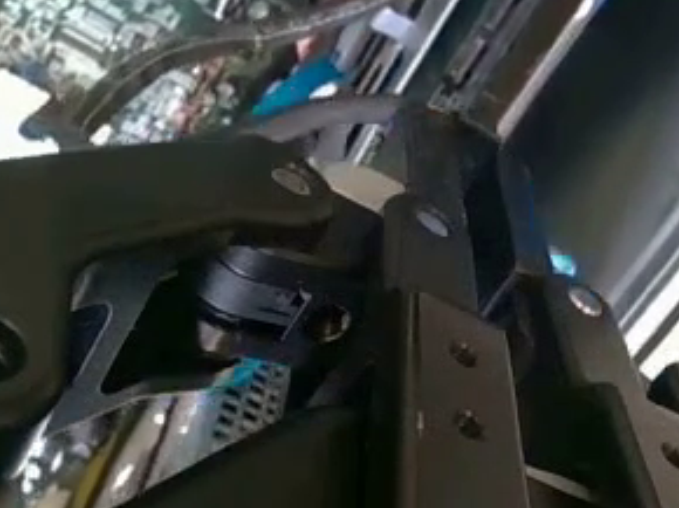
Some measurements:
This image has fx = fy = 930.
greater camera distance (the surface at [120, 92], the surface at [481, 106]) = The surface at [120, 92].
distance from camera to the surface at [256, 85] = 0.324 meters.
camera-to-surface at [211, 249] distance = 0.104 meters.
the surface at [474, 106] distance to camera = 0.192 meters.
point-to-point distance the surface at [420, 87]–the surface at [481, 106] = 0.014 meters.
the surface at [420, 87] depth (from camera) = 0.195 meters.
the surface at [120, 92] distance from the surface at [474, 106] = 0.171 meters.
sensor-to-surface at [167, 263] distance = 0.098 meters.
